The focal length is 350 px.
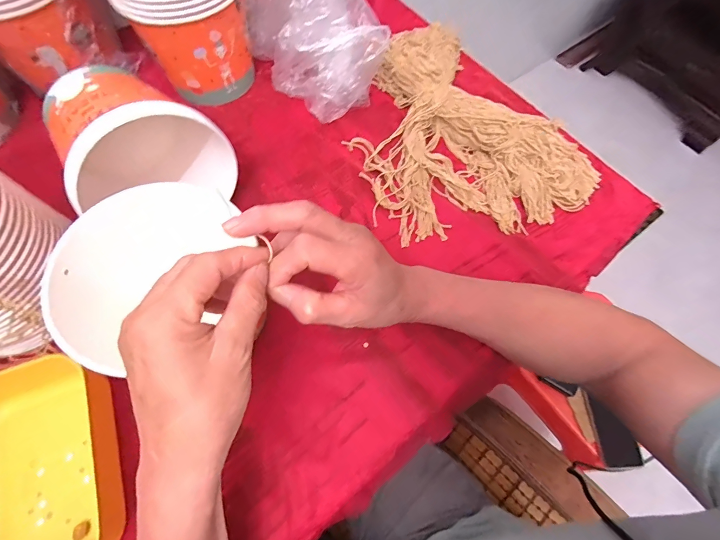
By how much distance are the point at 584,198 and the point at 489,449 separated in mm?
470

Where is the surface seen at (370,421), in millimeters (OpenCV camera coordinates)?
(11, 165, 376)

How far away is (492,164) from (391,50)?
10.13 inches

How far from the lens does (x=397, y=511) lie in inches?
20.57

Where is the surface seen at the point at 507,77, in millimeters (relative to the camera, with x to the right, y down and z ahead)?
(905, -1184, 2117)

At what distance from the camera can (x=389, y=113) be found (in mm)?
546

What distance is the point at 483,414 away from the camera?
26.59 inches

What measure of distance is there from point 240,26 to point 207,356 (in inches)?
18.91

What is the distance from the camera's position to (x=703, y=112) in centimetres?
144.9

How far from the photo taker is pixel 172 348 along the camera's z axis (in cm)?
19.8

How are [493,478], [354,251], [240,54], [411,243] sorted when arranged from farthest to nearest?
[493,478] → [240,54] → [411,243] → [354,251]

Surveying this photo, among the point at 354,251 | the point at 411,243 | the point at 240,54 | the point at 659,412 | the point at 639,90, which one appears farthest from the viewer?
the point at 639,90

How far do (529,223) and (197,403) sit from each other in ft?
1.449

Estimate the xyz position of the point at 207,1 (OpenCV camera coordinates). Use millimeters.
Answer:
(-186, -328, 422)

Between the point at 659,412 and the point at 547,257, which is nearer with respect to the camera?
the point at 659,412

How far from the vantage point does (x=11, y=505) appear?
1.050 ft

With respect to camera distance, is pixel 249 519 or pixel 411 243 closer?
pixel 249 519

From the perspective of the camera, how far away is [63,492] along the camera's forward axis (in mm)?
335

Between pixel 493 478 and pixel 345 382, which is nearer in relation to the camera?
pixel 345 382

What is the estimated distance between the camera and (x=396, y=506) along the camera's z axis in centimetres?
52.5

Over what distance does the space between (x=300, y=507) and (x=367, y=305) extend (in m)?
0.218

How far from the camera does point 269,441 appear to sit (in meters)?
0.360

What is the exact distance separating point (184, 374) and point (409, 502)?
47.3 cm
